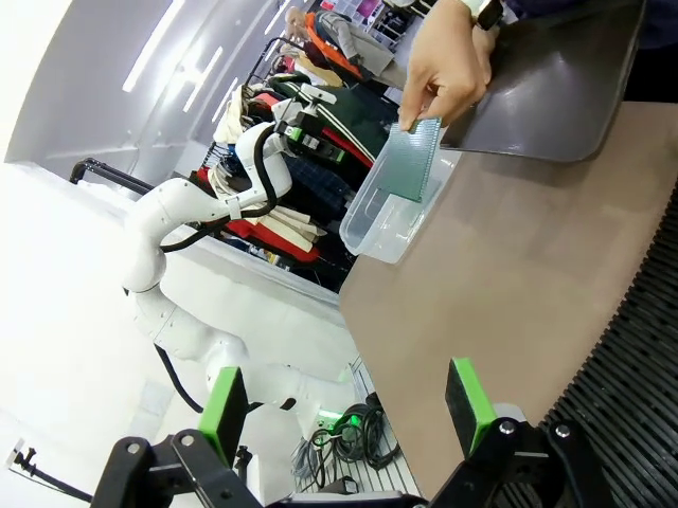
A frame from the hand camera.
> Give the depth of the spot at pixel column 164, row 72 relative to the camera. In cm, please. Roughly is fine. Format: JSON
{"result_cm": 342}
> Does the camera see the spot at pixel column 333, row 238 at a greater distance than the spot at pixel column 177, row 266? Format: JSON
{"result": true}
> I need to know: is the spot at pixel column 488, row 342 over 100 cm from the camera? Format: JSON
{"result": false}
> Hey, which is nearer the camera, the spot at pixel column 658, row 163 or the spot at pixel column 261, row 212? Format: JSON
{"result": "spot at pixel column 658, row 163"}
